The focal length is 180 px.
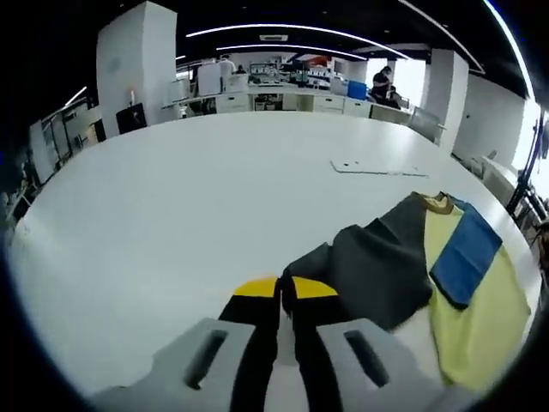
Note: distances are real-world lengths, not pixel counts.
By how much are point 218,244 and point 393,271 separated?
0.692 ft

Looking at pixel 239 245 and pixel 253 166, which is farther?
pixel 253 166

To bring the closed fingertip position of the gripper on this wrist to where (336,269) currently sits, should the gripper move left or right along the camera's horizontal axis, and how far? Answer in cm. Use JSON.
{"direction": "right", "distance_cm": 5.8}

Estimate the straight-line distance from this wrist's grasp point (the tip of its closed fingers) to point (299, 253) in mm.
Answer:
82

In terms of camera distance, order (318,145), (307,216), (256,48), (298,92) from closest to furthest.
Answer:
1. (307,216)
2. (318,145)
3. (298,92)
4. (256,48)

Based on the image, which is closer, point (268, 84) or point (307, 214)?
point (307, 214)

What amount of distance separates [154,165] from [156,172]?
0.051m

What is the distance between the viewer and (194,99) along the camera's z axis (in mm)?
1726

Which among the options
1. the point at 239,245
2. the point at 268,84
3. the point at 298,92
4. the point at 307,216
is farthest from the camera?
the point at 268,84

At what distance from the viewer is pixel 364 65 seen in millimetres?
4768

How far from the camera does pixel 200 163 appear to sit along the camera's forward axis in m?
0.370

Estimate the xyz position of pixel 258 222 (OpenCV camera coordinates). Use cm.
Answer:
(-3.2, 2.7, 23.8)

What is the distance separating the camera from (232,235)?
219 mm

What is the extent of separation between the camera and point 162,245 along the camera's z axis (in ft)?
0.645

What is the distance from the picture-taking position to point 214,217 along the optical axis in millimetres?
242

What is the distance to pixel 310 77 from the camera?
4.632 metres

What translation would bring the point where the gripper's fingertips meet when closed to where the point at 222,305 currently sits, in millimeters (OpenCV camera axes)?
(-56, 50, 24)

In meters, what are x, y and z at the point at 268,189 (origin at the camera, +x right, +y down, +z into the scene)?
(-0.023, -0.021, 0.298)

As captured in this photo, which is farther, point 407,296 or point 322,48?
point 322,48

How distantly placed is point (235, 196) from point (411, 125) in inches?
116.84

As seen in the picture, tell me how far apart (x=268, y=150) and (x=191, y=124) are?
1.579 feet

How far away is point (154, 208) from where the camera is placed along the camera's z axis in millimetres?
252

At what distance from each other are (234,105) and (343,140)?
70.74 inches

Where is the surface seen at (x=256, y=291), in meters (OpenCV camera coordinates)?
(-0.015, 0.050, 0.091)

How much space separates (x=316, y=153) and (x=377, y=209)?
0.213 m

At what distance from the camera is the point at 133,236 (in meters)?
0.201

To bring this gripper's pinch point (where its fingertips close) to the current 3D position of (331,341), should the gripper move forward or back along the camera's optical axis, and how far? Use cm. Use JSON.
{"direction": "back", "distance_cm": 7.6}
